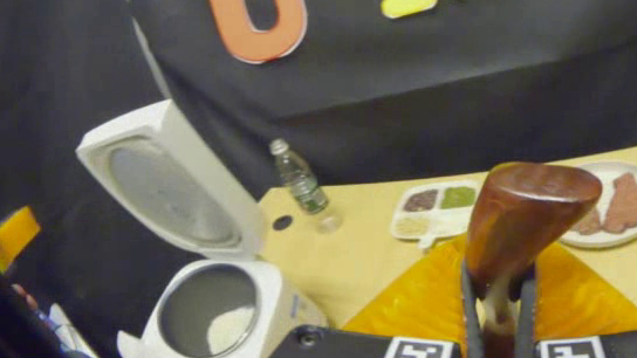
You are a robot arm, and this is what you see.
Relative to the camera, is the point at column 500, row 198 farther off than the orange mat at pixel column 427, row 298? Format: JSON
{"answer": false}
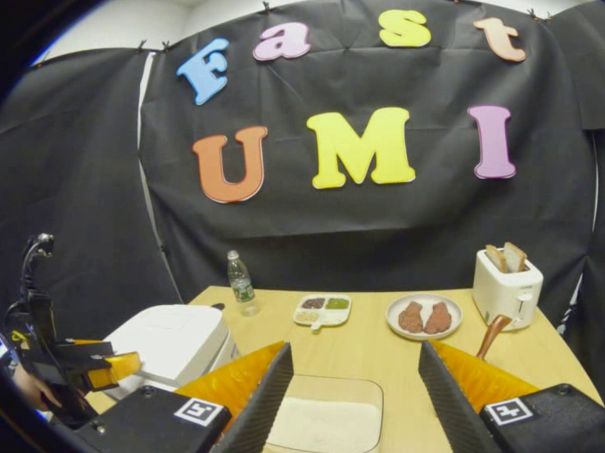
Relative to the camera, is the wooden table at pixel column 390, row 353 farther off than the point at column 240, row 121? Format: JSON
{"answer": false}
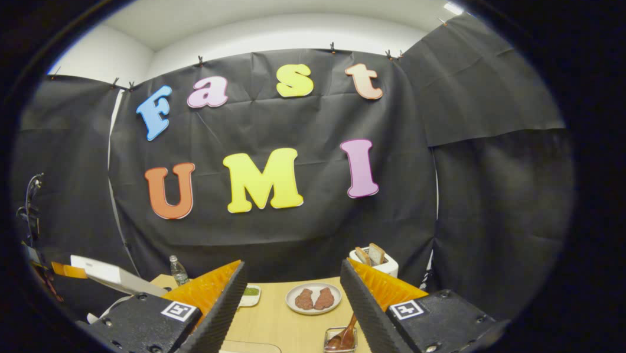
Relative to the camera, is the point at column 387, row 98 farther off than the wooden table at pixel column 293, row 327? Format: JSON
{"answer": true}
